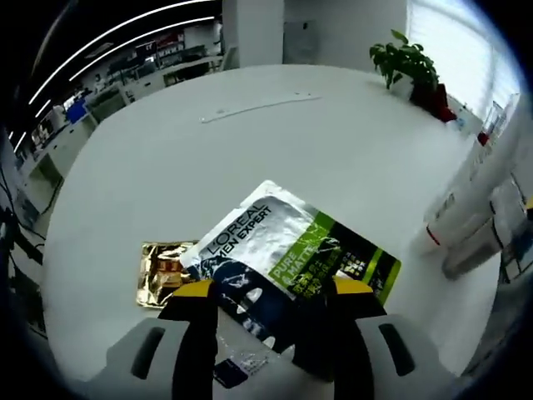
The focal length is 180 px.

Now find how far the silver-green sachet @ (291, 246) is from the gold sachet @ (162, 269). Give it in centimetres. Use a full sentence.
A string stretched from the gold sachet @ (162, 269) to the silver-green sachet @ (291, 246) would measure 11.5 cm.

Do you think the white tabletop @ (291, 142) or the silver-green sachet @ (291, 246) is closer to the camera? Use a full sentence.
When the white tabletop @ (291, 142) and the silver-green sachet @ (291, 246) are compared by distance to the camera, the closer is the silver-green sachet.

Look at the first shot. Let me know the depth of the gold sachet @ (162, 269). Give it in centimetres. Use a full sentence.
The camera is separated from the gold sachet @ (162, 269) by 12.7 cm.

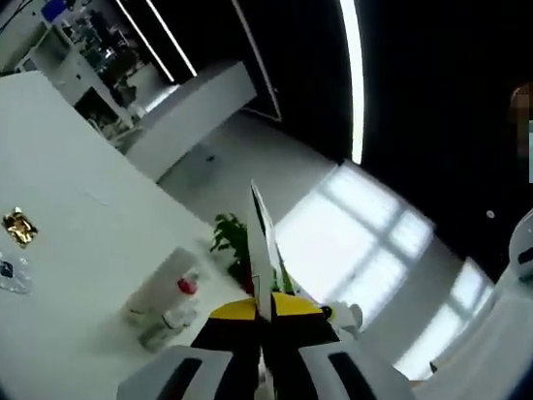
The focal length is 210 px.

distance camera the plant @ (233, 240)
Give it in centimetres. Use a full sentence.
Looking through the camera, the plant @ (233, 240) is about 104.2 cm away.

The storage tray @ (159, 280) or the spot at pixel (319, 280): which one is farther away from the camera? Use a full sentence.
From the camera's viewpoint, the farther of the storage tray @ (159, 280) and the spot at pixel (319, 280) is the spot at pixel (319, 280).

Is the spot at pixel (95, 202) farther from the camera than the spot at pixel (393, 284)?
No

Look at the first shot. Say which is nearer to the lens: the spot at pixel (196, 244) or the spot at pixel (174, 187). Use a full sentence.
Weighing the spot at pixel (196, 244) against the spot at pixel (174, 187) for camera distance, the nearer is the spot at pixel (196, 244).

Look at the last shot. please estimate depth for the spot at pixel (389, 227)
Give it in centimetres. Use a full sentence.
Measured from the camera, the spot at pixel (389, 227) is 235.3 cm away.

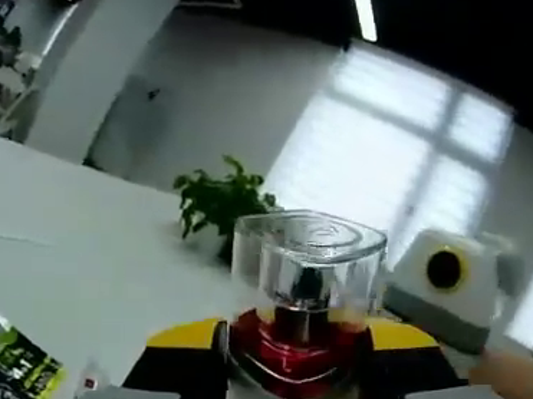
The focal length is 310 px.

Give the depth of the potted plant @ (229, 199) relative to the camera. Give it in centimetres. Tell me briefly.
The potted plant @ (229, 199) sits 101.9 cm from the camera.

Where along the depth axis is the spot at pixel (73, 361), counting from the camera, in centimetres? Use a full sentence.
From the look of it, the spot at pixel (73, 361) is 31.4 cm from the camera.

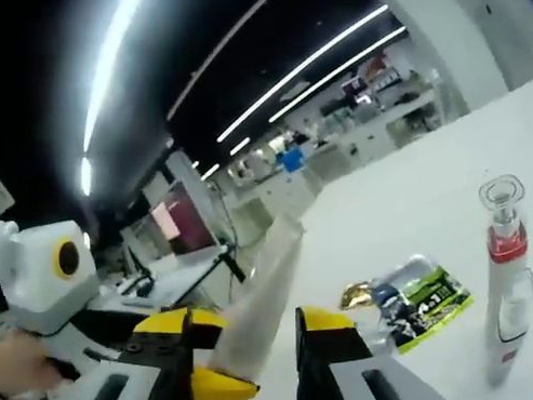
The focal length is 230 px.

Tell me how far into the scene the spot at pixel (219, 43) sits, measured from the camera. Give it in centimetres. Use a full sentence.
Seen from the camera, the spot at pixel (219, 43) lies at a depth of 245.6 cm.

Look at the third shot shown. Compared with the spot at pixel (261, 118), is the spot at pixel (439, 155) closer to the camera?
Yes

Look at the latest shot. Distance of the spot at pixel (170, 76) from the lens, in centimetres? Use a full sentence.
The distance from the camera to the spot at pixel (170, 76) is 259.3 cm.

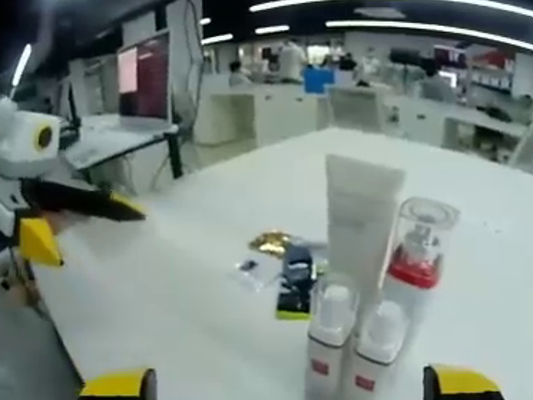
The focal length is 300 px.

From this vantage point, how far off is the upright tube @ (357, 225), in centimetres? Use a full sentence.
From where the picture was taken, the upright tube @ (357, 225) is about 21.6 cm away.

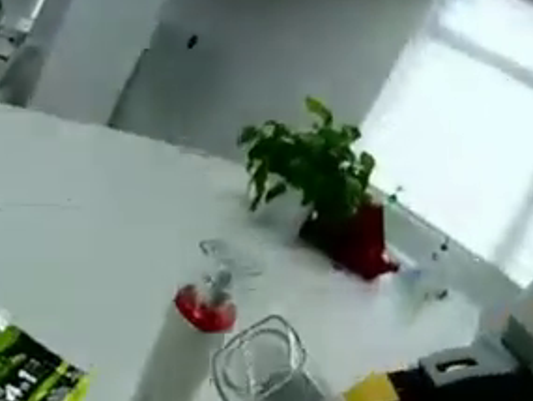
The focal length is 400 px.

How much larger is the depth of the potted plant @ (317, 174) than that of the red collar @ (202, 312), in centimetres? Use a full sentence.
Relative to the camera, the potted plant @ (317, 174) is deeper than the red collar @ (202, 312) by 72.3 cm.

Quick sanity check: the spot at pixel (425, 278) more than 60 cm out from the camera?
Yes

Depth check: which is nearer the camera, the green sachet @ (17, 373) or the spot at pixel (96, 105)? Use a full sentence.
For the green sachet @ (17, 373) versus the spot at pixel (96, 105), closer to the camera is the green sachet @ (17, 373).

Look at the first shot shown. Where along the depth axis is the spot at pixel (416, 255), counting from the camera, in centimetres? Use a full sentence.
The spot at pixel (416, 255) is at a depth of 12.7 cm.

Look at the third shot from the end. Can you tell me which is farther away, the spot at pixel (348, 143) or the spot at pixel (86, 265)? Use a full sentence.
Of the pair the spot at pixel (348, 143) and the spot at pixel (86, 265), the one farther out is the spot at pixel (348, 143).

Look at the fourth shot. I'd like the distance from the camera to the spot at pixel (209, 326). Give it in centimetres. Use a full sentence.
The spot at pixel (209, 326) appears at a camera distance of 13.9 cm.

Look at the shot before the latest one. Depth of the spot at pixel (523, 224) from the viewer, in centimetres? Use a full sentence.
The camera sees the spot at pixel (523, 224) at a depth of 46.9 cm.

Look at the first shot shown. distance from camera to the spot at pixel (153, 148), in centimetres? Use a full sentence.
Measured from the camera, the spot at pixel (153, 148) is 24.9 cm away.

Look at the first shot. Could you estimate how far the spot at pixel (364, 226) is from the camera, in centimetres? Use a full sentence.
Along the camera's viewing axis, the spot at pixel (364, 226) is 15.2 cm out.

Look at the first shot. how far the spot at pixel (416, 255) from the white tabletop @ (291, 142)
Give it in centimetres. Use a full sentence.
Between the spot at pixel (416, 255) and the white tabletop @ (291, 142), the distance is 21.5 cm.

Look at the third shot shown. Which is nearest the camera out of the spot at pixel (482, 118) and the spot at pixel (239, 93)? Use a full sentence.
From the camera's viewpoint, the closer of the spot at pixel (482, 118) and the spot at pixel (239, 93) is the spot at pixel (482, 118).

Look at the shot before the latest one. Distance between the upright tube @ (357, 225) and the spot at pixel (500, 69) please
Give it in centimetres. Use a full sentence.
Measured point to point, the upright tube @ (357, 225) and the spot at pixel (500, 69) are 560.0 cm apart.

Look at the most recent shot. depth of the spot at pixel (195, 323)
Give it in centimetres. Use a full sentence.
The camera is separated from the spot at pixel (195, 323) by 24.7 cm.

